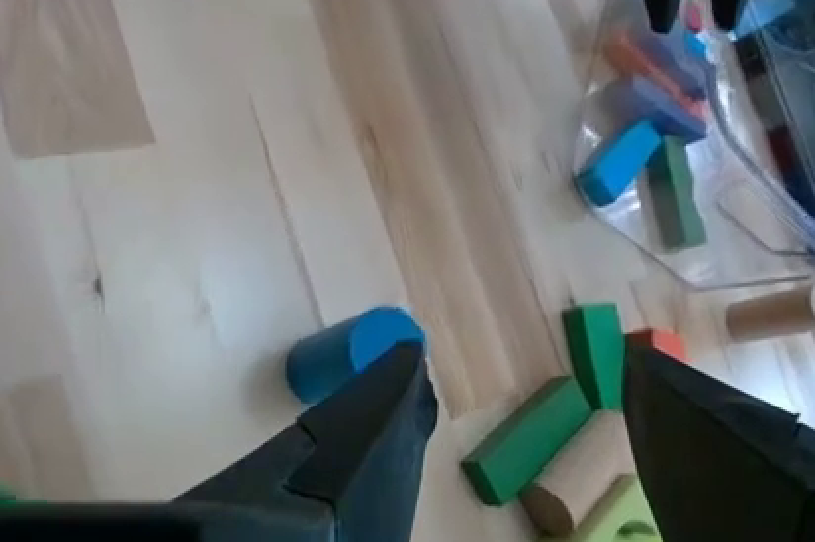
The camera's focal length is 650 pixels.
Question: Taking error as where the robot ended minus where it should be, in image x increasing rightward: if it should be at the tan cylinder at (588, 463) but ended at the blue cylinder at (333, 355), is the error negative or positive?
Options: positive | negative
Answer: negative

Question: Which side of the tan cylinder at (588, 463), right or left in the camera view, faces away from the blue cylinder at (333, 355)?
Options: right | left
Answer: right

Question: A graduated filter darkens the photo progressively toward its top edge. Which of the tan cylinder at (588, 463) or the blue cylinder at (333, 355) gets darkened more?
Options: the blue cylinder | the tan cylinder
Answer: the blue cylinder

